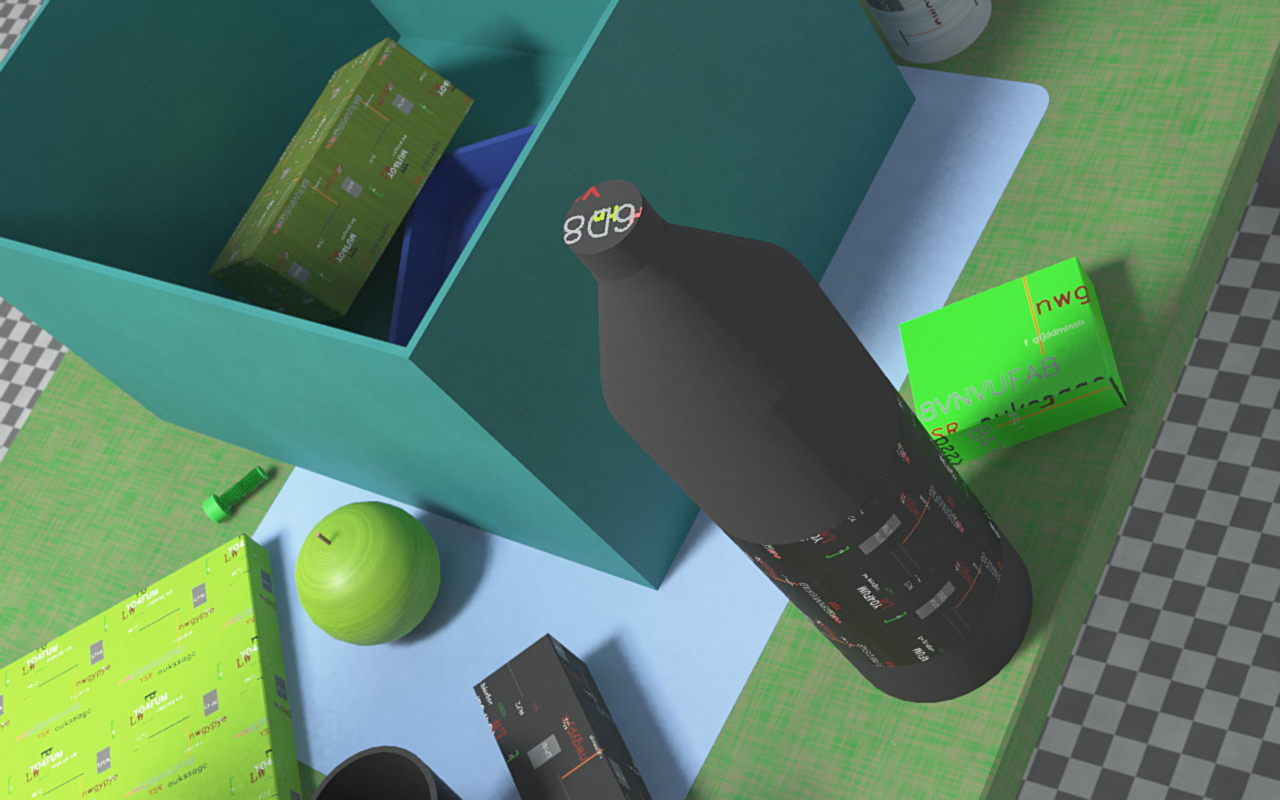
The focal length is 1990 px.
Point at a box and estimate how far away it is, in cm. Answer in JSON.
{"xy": [1012, 363], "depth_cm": 90.3}
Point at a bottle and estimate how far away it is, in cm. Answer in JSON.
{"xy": [799, 447], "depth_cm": 70.8}
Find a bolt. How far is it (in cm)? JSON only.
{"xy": [233, 495], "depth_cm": 113.5}
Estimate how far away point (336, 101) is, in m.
1.146
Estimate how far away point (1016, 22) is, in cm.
104.7
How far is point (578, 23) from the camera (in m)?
1.156
